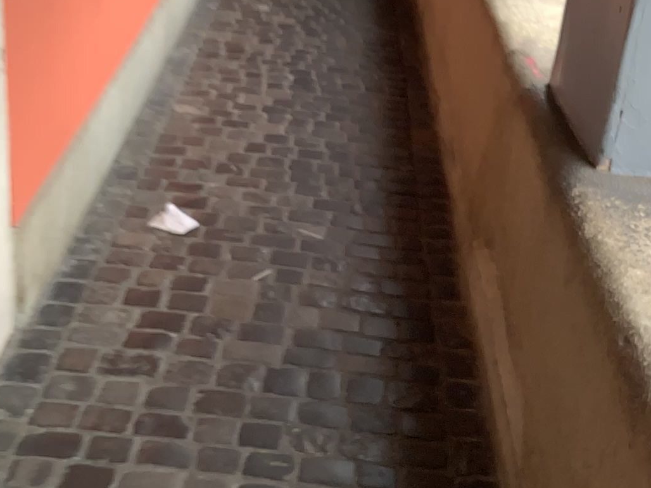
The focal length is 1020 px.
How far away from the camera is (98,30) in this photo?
9.07 feet

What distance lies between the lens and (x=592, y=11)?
194cm

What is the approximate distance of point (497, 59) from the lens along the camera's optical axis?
9.01 ft

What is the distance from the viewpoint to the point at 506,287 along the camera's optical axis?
228cm

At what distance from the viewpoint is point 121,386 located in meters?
2.21

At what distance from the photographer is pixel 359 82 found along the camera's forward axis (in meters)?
4.22

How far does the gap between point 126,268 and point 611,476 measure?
1.61m

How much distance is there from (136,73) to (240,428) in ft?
5.69

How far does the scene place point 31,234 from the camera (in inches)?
90.5

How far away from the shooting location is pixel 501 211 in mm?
2424

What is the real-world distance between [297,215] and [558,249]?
1340 mm

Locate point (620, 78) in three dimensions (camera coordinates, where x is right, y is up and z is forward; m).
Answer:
(0.52, 0.29, 1.77)

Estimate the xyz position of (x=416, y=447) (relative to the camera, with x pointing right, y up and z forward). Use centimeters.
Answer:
(19, -42, 211)

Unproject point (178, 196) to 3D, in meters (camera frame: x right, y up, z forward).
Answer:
(-0.44, 0.14, 3.08)

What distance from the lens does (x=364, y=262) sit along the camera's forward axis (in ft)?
9.27
